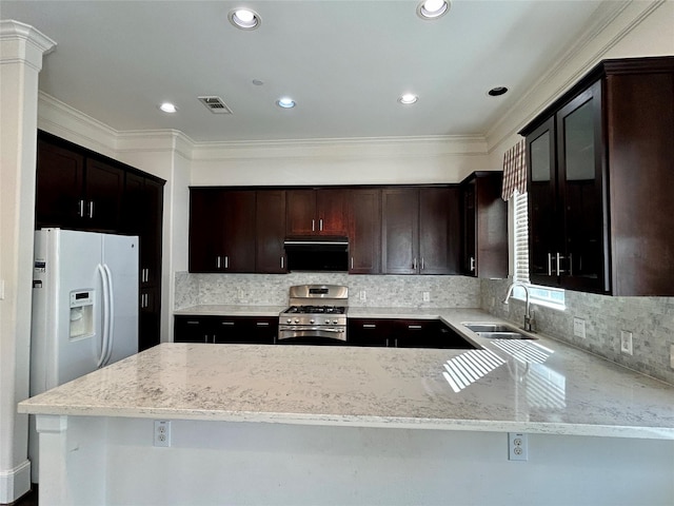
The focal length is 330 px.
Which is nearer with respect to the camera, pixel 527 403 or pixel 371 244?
pixel 527 403

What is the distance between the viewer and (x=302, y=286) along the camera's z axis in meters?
4.18

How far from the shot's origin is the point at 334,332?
352 centimetres

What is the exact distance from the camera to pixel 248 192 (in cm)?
401

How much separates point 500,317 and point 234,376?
2.82m

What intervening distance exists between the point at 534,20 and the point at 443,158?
1.99 m

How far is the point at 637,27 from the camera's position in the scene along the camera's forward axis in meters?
1.72

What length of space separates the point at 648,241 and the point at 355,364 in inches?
53.9

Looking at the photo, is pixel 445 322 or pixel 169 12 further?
pixel 445 322

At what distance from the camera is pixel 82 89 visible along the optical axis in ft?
9.27

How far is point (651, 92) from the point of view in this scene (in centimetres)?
138

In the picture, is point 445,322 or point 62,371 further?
point 445,322

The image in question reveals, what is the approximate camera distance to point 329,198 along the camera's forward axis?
3.93 m

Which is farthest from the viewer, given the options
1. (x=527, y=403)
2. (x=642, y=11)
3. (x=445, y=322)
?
(x=445, y=322)

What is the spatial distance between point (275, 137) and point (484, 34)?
2457 mm

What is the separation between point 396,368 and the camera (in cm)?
165

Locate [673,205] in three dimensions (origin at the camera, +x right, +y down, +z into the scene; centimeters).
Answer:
(136, -19, 135)

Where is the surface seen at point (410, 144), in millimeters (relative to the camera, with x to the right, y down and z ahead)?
(862, -1271, 3936)

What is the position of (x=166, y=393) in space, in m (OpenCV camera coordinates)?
(-0.67, 0.55, 1.31)

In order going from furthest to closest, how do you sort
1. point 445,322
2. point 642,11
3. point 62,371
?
point 445,322 > point 62,371 > point 642,11

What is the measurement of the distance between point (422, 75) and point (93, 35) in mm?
2267

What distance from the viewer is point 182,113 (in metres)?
3.29

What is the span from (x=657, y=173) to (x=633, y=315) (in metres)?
0.78
